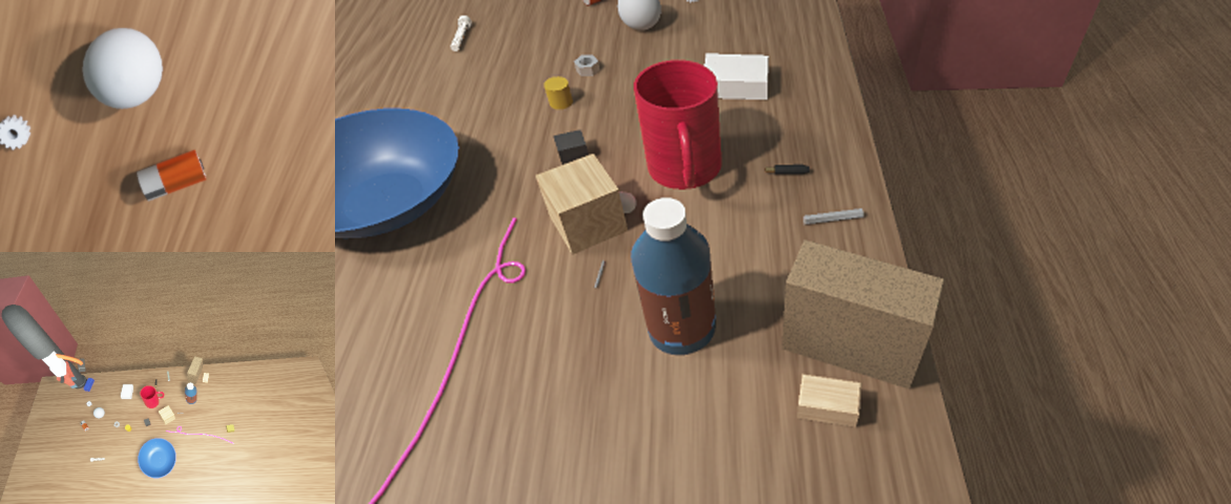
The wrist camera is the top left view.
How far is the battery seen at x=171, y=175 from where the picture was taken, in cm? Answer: Close to 42.6 cm.
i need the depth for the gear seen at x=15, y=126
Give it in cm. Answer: It's roughly 41.9 cm from the lens.
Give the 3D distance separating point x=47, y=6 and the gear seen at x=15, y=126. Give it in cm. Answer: Approximately 9.4 cm.
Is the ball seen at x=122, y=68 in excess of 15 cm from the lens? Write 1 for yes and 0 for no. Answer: 1
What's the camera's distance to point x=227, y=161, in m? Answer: That's 0.453 m.
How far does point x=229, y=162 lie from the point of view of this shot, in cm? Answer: 45.4 cm, roughly.
